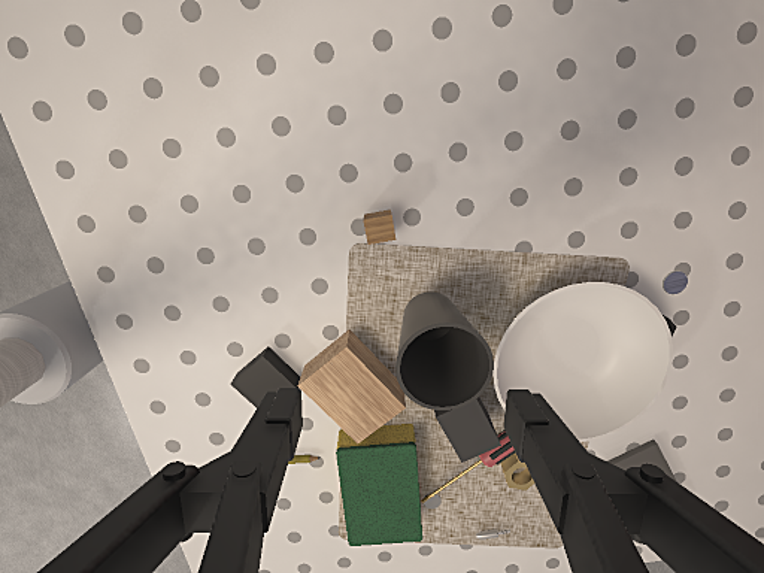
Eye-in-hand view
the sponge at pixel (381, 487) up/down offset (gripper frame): down: 22.8 cm
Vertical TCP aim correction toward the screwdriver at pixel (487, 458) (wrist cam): down
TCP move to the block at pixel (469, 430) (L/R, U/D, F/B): right: 7.1 cm, down: 15.6 cm, forward: 22.0 cm
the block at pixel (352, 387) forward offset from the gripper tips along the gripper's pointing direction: 22.9 cm
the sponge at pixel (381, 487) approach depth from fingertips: 23.5 cm
